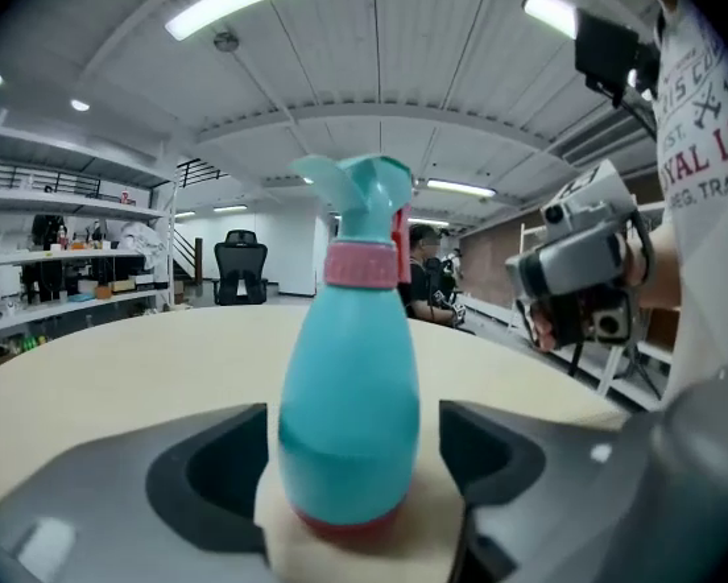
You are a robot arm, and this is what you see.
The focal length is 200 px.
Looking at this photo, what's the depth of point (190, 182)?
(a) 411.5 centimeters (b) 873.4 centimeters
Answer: a
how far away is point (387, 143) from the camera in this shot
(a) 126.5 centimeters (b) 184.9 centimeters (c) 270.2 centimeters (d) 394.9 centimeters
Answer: c
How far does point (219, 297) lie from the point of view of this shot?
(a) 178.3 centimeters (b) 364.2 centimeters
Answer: a
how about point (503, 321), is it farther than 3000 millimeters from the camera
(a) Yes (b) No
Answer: a
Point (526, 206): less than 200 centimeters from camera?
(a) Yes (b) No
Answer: b
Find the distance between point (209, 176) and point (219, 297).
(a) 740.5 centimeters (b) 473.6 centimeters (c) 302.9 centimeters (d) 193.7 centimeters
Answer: b
